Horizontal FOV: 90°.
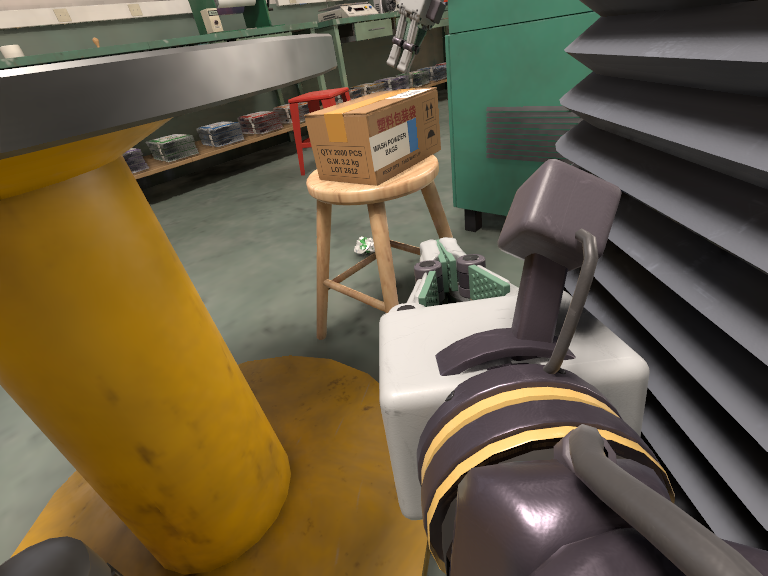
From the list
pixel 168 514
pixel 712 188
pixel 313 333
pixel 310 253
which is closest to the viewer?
pixel 712 188

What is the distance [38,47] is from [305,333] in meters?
2.668

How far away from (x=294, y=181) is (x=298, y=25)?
1156 mm

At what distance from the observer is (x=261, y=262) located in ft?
5.084

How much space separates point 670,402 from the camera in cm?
15.4

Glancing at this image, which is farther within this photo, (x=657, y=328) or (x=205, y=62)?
(x=205, y=62)

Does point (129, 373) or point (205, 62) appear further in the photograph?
point (129, 373)

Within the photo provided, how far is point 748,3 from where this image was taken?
113mm

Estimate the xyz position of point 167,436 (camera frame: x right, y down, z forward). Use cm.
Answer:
(-24.9, 17.1, 44.2)

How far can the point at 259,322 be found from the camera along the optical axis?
3.930 feet

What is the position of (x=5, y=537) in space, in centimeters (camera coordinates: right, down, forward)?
(-71.7, 47.3, 72.6)

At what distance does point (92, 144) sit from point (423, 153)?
644mm

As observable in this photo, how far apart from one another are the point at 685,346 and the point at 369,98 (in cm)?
80.2

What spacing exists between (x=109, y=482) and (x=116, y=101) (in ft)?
1.549

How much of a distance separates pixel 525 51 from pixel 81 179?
111.4 centimetres

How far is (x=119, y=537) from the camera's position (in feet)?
2.057

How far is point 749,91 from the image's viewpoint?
0.115m

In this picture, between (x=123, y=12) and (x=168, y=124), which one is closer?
(x=123, y=12)

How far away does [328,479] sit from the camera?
2.165 feet

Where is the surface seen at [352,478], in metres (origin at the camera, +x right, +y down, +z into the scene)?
(-0.054, 0.327, 0.659)

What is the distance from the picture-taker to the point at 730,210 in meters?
0.121

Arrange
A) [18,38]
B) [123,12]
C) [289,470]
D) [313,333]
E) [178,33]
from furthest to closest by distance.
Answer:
[178,33]
[123,12]
[18,38]
[313,333]
[289,470]

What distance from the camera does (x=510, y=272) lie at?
1227 millimetres
